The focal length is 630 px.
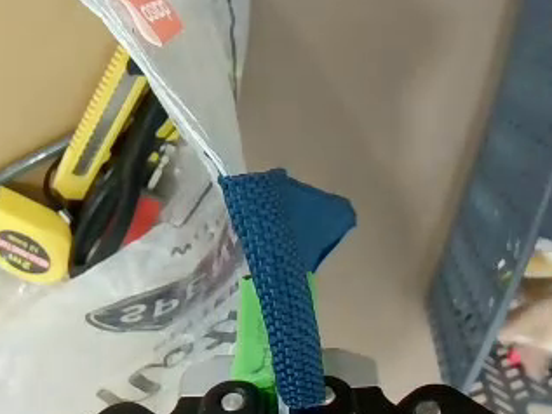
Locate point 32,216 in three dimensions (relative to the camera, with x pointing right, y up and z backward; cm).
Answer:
(-14.0, -0.7, -34.4)

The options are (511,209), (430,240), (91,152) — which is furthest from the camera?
(430,240)

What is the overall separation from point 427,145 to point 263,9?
129 mm

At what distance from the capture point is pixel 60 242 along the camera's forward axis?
348 millimetres

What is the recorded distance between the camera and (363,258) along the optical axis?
1.324ft

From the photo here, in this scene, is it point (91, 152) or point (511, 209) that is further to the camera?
point (91, 152)

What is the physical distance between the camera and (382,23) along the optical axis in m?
0.36

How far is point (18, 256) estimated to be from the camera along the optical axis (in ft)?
1.17

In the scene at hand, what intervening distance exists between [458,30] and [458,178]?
92 mm

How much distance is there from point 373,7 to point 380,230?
139mm

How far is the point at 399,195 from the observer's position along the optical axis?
1.281 feet

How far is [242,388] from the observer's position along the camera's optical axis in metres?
0.11

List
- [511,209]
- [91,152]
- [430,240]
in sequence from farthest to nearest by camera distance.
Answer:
1. [430,240]
2. [91,152]
3. [511,209]

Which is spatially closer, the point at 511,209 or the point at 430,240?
the point at 511,209

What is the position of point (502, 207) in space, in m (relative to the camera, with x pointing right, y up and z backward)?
(0.115, -0.001, -0.305)

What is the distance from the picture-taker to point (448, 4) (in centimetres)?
35.3

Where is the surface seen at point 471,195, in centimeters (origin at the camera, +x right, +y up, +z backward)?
(12.0, 0.6, -37.4)

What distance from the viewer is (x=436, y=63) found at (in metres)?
0.36

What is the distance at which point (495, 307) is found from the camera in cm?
27.5

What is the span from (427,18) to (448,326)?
0.18 m

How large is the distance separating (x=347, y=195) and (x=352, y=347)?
0.359ft

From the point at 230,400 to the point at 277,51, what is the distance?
28.4cm
